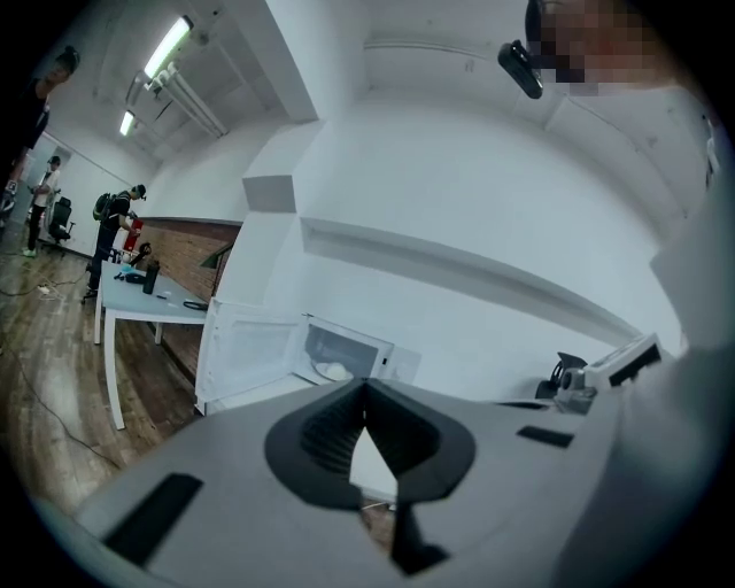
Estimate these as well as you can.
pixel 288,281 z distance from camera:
0.948 meters.
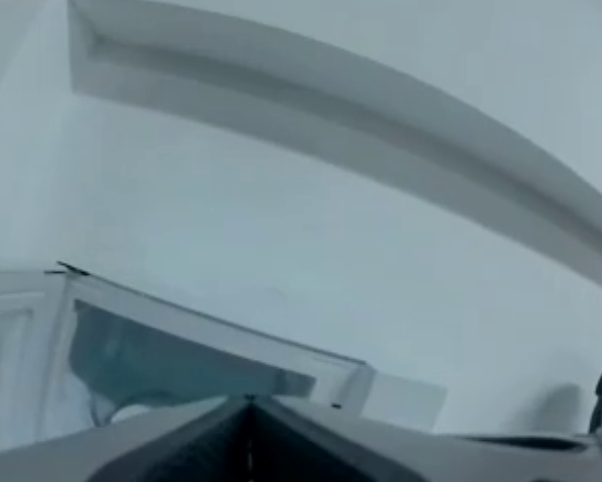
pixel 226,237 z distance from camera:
0.589 meters.
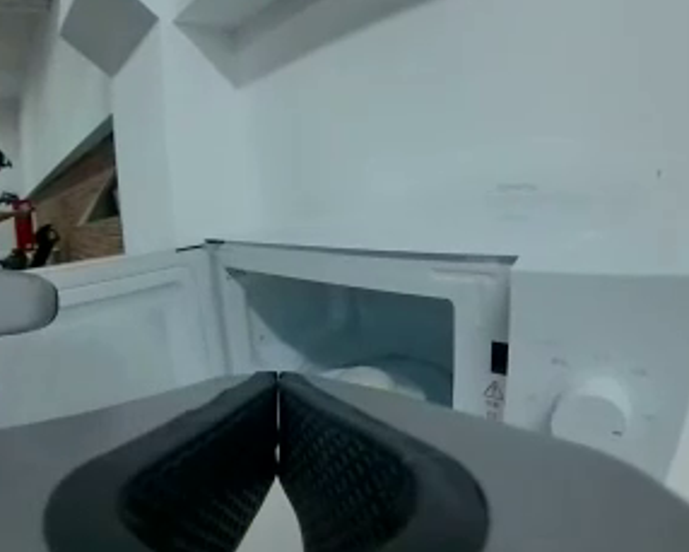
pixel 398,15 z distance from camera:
0.477 meters.
